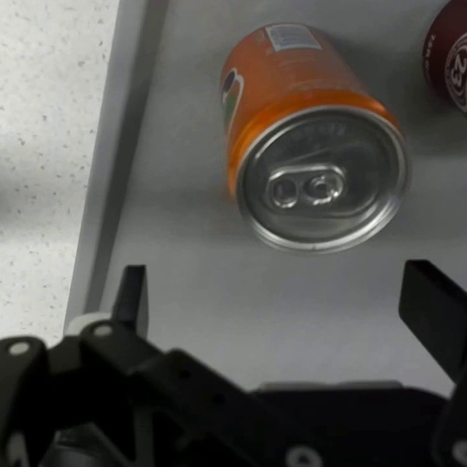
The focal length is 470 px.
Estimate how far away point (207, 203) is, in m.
0.274
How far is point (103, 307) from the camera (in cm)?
32.2
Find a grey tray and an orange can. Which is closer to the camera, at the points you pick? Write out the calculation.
Grey tray: at (283, 316), depth ≈ 32.7 cm
Orange can: at (318, 159), depth ≈ 14.7 cm
Comparison: 14.7 < 32.7
Closer: orange can
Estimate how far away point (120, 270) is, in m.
0.304
